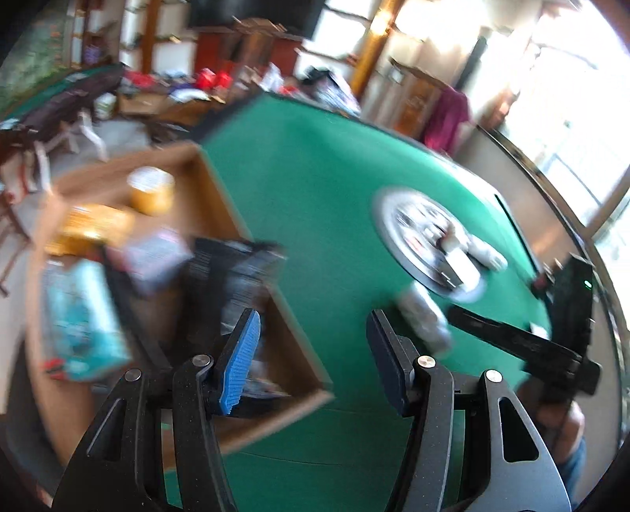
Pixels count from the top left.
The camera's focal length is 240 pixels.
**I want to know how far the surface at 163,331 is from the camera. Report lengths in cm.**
Roughly 15.5 cm from the viewpoint.

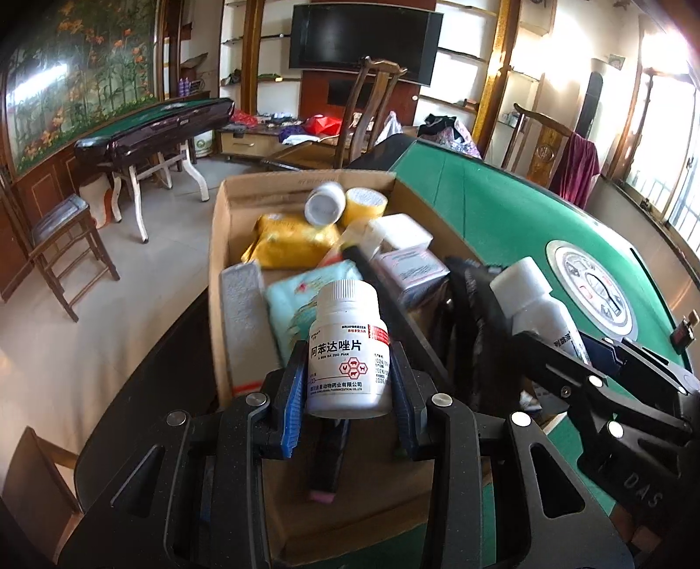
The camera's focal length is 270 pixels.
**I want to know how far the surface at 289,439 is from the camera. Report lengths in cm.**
Roughly 7.0 cm from the viewpoint.

